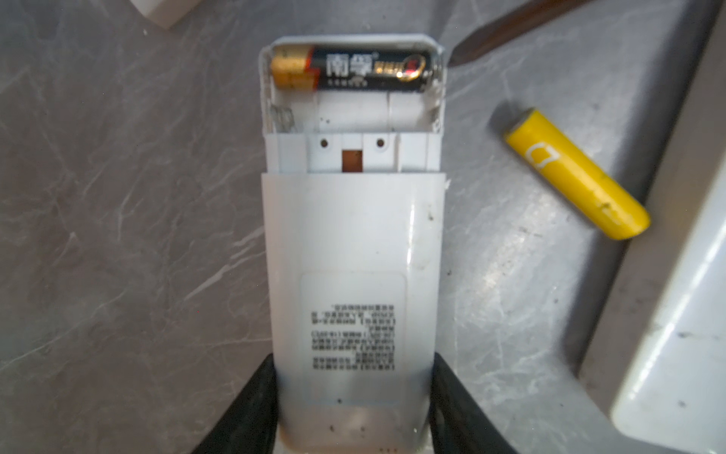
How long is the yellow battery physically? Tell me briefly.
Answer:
The estimated length of the yellow battery is 4.3 centimetres.
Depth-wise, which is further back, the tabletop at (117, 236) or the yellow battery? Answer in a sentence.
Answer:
In terms of distance to the camera, between the tabletop and the yellow battery the larger belongs to the tabletop.
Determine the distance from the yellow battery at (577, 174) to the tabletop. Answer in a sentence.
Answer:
The actual distance between the yellow battery and the tabletop is close to 18.2 centimetres.
